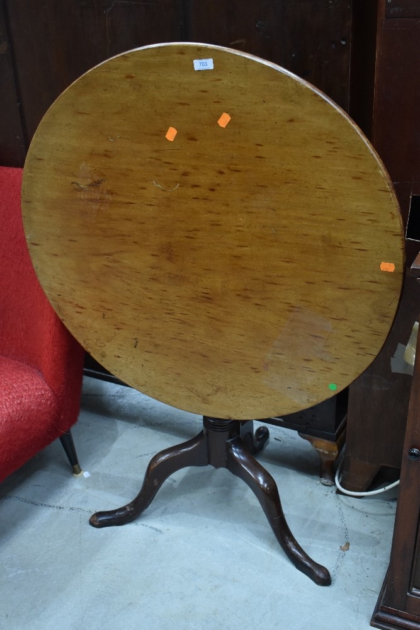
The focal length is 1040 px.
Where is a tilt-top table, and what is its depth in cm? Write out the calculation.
Position in the image: (215, 247)
Edges: (139, 51), (328, 580)
Apparent size = sqrt((328 - 139)^2 + (580 - 51)^2) = 562 px
True size: about 113.1 cm
Distance from the camera = focal length * true size / apparent size = 1040 * 113.1 / 562 = 209.3 cm
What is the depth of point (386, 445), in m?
2.458
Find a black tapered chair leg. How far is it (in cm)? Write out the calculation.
Position in the image: (70, 452)
Edges: (65, 431), (78, 474)
Apparent size = sqrt((78 - 65)^2 + (474 - 431)^2) = 45 px
True size: about 11.4 cm
Distance from the camera = focal length * true size / apparent size = 1040 * 11.4 / 45 = 263.5 cm
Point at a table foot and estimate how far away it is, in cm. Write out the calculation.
Position in the image: (272, 509)
Edges: (231, 441), (320, 584)
Apparent size = sqrt((320 - 231)^2 + (584 - 441)^2) = 168 px
True size: about 38.5 cm
Distance from the camera = focal length * true size / apparent size = 1040 * 38.5 / 168 = 238.3 cm
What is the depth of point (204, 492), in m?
2.602
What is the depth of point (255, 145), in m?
1.975
